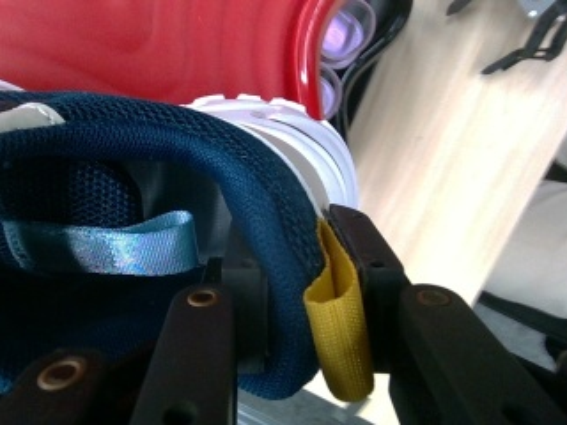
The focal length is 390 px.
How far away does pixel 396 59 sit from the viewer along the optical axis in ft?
1.614

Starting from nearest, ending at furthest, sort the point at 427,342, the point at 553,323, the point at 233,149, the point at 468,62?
1. the point at 427,342
2. the point at 233,149
3. the point at 468,62
4. the point at 553,323

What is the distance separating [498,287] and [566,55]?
330 millimetres

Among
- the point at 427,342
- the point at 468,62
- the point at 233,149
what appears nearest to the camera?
the point at 427,342

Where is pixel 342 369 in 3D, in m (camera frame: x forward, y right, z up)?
(0.074, 0.011, -0.030)

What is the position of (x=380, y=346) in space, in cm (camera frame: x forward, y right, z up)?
(8.1, 2.0, -2.8)

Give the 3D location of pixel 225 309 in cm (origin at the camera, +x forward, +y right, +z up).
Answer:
(6.9, -1.0, -1.7)

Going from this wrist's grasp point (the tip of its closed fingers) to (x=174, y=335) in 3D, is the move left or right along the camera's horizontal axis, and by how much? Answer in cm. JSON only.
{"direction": "left", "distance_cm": 2.0}

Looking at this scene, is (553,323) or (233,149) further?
(553,323)

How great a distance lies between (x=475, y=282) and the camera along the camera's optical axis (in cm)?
51.9

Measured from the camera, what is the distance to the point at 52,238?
0.315 ft

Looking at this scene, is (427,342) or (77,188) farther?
(77,188)

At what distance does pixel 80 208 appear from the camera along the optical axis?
9.5 centimetres

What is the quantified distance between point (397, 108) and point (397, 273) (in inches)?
18.24

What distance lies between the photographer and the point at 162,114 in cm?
8.4

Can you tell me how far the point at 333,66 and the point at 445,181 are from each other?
0.221m

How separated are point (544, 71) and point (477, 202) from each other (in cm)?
16.7

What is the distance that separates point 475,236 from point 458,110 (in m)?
0.162

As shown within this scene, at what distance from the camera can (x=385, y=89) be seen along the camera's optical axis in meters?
0.501

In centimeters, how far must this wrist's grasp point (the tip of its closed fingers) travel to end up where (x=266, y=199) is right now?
3.2

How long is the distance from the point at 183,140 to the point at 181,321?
0.040 metres

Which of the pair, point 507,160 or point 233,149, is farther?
point 507,160

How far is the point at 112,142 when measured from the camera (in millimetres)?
83

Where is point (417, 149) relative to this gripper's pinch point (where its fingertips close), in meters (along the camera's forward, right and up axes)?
(0.392, 0.168, 0.089)

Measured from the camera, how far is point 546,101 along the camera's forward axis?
18.45 inches

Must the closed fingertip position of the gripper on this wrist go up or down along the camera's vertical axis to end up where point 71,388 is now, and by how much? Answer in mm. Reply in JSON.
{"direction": "down", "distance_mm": 17}

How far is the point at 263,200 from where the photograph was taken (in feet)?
0.276
